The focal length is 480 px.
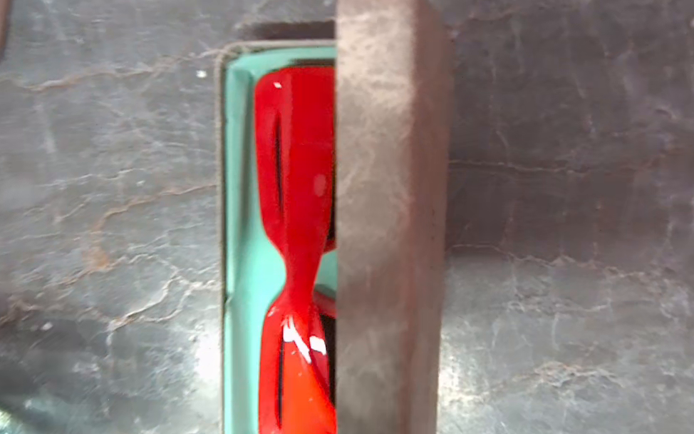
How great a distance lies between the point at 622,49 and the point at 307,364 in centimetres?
15.4

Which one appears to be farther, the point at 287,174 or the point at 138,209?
the point at 138,209

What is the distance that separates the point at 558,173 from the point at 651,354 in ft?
0.240

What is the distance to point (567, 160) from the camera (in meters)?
0.184

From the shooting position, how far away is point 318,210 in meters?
0.176

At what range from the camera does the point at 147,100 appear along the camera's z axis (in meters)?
0.193

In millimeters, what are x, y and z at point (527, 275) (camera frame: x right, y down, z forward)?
(68, 21, 190)

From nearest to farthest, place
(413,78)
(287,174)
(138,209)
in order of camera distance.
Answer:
(413,78), (287,174), (138,209)

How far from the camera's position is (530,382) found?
19.4 cm

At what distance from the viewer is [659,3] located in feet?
0.581

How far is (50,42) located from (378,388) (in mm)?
187

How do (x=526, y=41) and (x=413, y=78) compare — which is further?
(x=526, y=41)

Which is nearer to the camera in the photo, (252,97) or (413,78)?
(413,78)

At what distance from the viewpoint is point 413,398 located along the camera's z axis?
0.381ft

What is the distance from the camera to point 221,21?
7.38 inches

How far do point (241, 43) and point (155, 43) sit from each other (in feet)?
0.118

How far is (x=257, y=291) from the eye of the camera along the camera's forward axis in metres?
0.198

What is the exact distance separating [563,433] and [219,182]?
166 millimetres

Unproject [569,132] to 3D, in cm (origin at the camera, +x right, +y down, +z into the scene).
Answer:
(8.1, -2.9, 18.3)

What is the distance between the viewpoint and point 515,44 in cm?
18.1

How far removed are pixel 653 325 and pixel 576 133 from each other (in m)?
0.073

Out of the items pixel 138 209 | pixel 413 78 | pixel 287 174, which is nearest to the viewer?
pixel 413 78

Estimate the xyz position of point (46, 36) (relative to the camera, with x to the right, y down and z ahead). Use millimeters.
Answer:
(-126, -70, 193)
